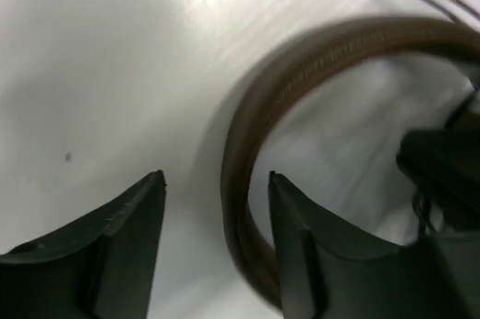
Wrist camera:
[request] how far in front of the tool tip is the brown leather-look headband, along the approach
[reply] About 17 mm, forward only.
